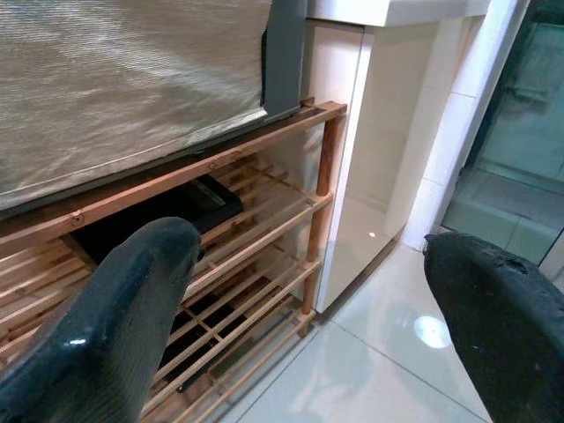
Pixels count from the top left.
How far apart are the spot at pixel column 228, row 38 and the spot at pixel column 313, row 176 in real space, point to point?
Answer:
37.8 cm
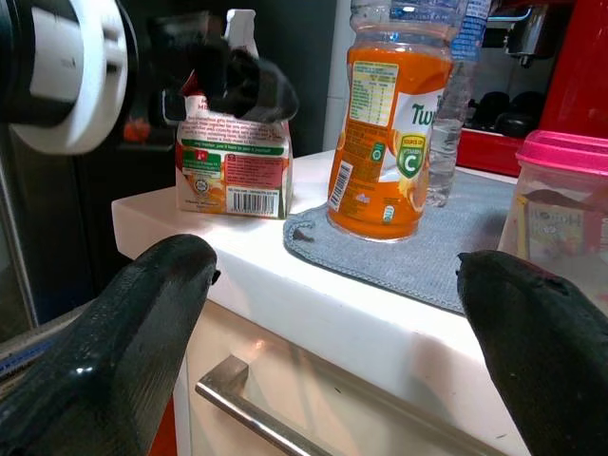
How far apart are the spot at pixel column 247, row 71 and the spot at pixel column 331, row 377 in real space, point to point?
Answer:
14.9 cm
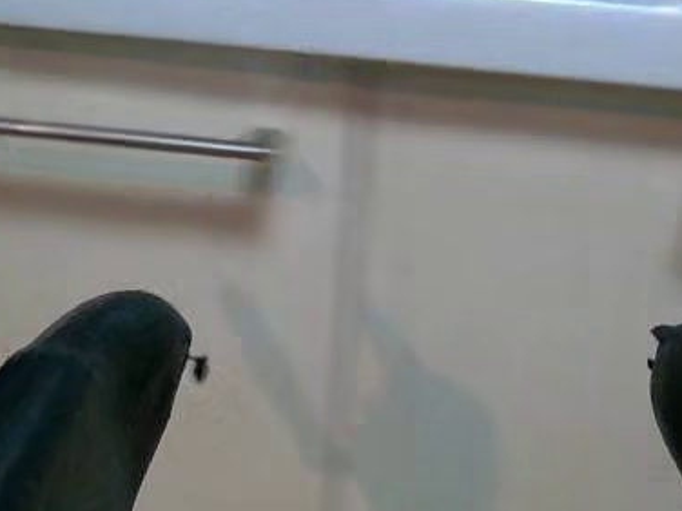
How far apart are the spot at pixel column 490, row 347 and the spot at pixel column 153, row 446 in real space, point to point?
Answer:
39.4 cm
